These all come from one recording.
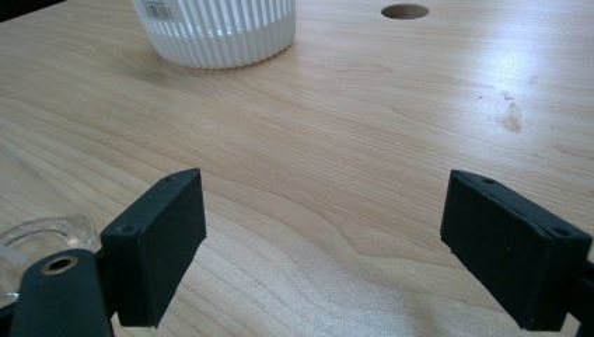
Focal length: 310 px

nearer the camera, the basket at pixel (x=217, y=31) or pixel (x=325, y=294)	pixel (x=325, y=294)
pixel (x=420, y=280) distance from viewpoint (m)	0.123
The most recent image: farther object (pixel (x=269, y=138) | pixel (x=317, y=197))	pixel (x=269, y=138)
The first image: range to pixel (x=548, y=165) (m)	0.160
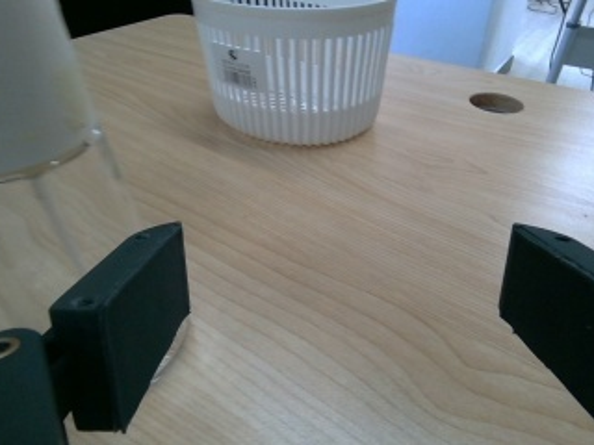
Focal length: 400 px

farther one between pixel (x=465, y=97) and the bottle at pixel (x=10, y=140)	pixel (x=465, y=97)
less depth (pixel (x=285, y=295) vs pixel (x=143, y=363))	pixel (x=143, y=363)
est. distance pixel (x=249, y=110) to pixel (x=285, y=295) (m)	0.165
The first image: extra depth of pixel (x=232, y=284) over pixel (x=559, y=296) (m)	0.064
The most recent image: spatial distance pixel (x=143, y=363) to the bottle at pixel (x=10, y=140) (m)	0.068
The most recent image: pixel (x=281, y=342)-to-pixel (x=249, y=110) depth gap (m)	0.126
